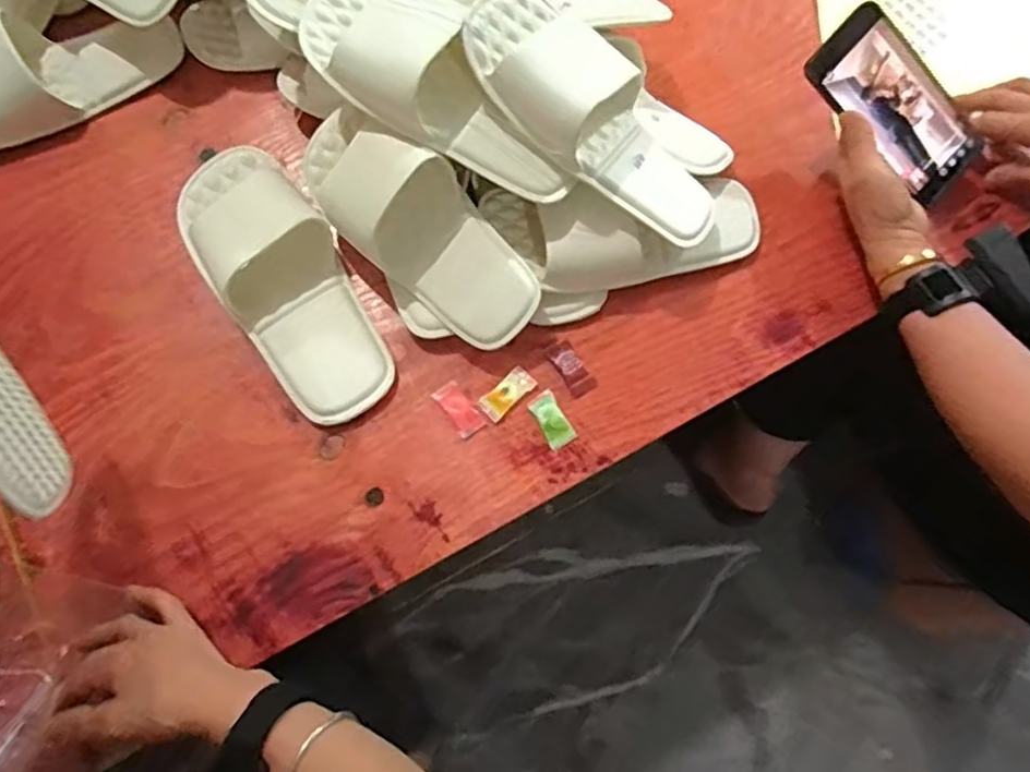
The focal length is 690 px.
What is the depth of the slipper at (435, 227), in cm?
53.2
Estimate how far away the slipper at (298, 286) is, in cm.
56.2
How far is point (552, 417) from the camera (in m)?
0.55
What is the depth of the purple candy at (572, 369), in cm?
56.0
